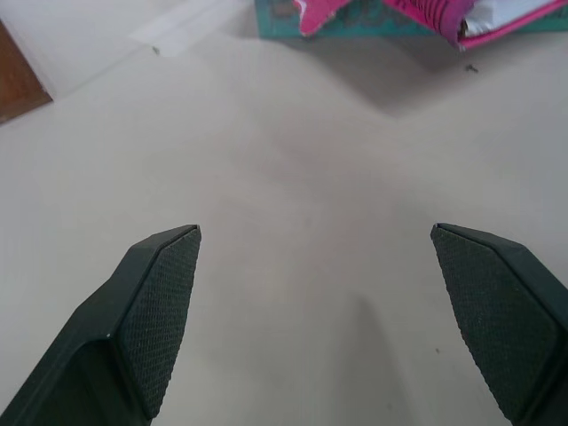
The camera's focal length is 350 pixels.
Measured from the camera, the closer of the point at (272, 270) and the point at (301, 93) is the point at (272, 270).
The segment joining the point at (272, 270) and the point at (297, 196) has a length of 1.4 in.
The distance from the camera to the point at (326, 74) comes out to 7.6 in.
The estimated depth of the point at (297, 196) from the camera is 5.8 in.
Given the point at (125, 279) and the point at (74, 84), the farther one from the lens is the point at (74, 84).
